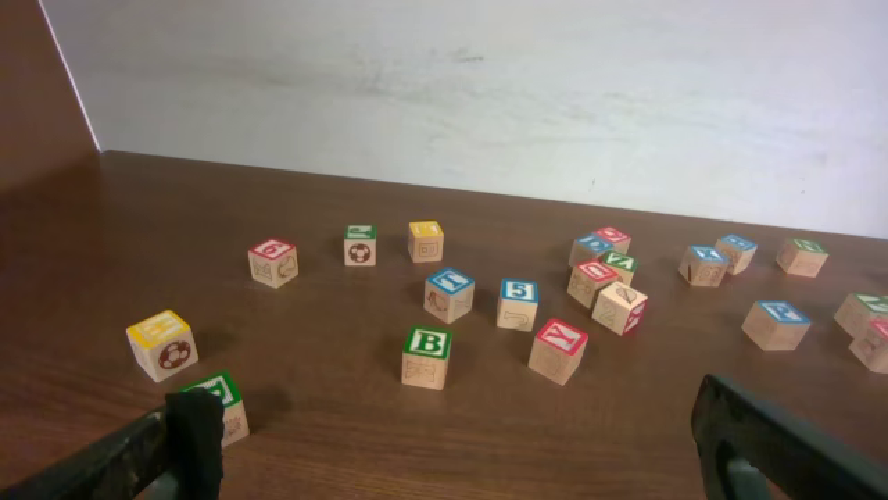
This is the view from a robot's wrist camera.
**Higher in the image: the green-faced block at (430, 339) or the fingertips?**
the green-faced block at (430, 339)

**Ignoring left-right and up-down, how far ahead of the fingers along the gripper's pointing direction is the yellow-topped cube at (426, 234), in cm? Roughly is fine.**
34 centimetres

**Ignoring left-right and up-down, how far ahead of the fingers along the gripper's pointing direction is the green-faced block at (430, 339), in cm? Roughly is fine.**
19 centimetres

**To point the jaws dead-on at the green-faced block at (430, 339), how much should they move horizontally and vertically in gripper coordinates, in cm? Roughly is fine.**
left: 1 centimetre and down: 12 centimetres

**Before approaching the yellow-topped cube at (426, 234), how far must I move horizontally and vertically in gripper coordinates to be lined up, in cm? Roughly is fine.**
left: 2 centimetres and down: 11 centimetres

